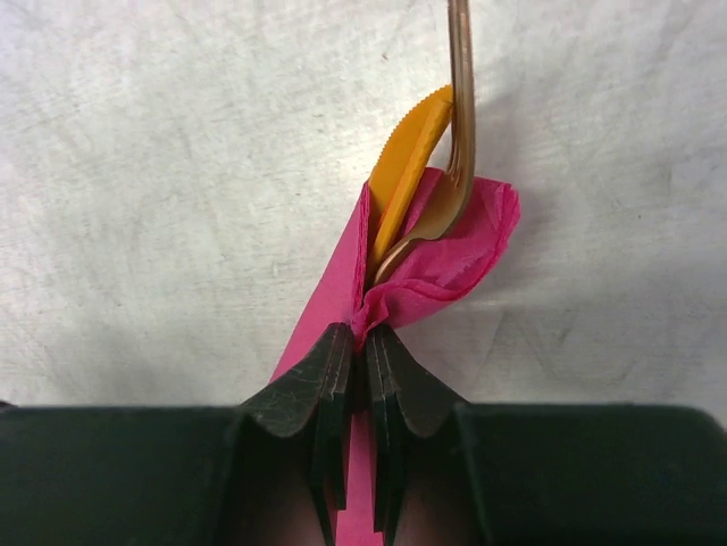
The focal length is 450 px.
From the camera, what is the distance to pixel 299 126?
0.181 metres

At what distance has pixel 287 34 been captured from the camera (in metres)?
0.175

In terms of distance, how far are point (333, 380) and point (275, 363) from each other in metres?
0.125

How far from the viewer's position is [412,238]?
5.34 inches

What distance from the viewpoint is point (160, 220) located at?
0.735 ft

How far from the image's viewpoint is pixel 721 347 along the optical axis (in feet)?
0.445

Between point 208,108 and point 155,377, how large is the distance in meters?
0.150

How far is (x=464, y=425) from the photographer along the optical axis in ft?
0.107

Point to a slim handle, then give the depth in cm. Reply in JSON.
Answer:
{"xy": [458, 102], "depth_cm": 12.3}

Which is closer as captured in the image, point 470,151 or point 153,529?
point 153,529

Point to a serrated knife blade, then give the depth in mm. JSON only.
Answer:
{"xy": [409, 165], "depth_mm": 132}

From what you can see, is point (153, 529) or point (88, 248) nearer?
point (153, 529)

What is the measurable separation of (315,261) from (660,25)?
14.0 centimetres

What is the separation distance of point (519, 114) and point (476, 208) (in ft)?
0.134

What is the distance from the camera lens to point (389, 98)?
0.536 ft

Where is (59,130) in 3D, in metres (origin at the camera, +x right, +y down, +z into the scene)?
(-0.166, -0.078, 0.243)

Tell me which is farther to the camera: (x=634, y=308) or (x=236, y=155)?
(x=236, y=155)

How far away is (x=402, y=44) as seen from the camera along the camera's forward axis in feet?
0.517

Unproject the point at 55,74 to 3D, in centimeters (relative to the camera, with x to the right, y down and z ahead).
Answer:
(-16.3, -10.5, 23.6)
